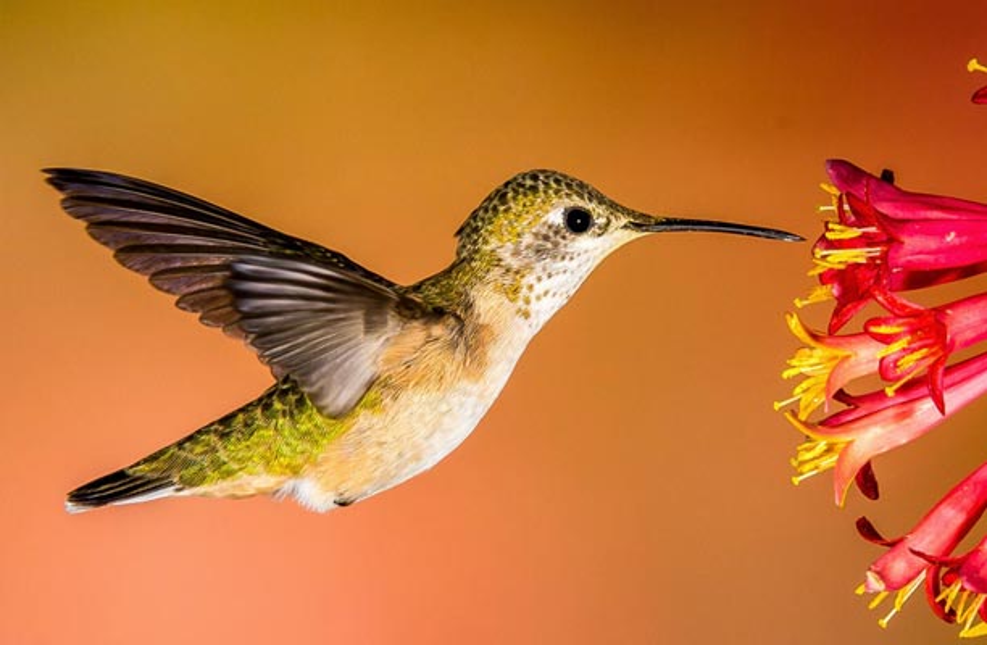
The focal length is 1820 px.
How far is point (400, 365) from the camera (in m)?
0.193
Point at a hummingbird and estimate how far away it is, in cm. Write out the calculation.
Position in the image: (347, 329)
Edges: (70, 497), (799, 239)
Apparent size = √((799 − 70)² + (497 − 239)²) = 773 px
Physical size ≈ 8.0 cm
Depth = focal length × physical size ÷ apparent size = 1820 × 8.0 ÷ 773 = 18.8 cm
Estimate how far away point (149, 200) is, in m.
0.180
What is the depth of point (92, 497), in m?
0.196
